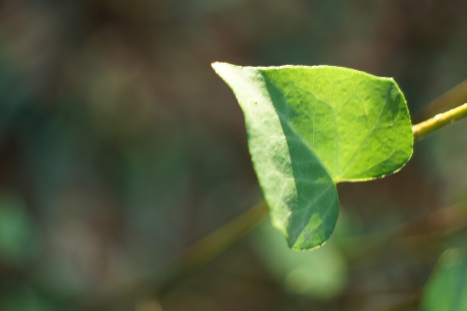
Looking at this photo, what's the depth of the green leaf at <317, 138>?
a. 17 centimeters b. 6 centimeters c. 10 centimeters d. 27 centimeters
Answer: c
Could you tell me how far apart the green leaf at <317, 138> and the spot at <262, 165> really are? Roughly is fine.
Answer: 2 centimeters
The spot at <262, 165> — depth?
a. 6 centimeters b. 14 centimeters c. 9 centimeters d. 4 centimeters
Answer: c
What distance separates the spot at <252, 77> from the spot at <455, 114>?
a. 3 centimeters b. 13 centimeters c. 4 centimeters d. 8 centimeters
Answer: c
Distance of the spot at <339, 109> from the lens?
a. 1 centimeter b. 2 centimeters c. 5 centimeters d. 10 centimeters
Answer: d
Find the distance between the spot at <252, 77> and the camera.
a. 9 centimeters b. 6 centimeters
Answer: a
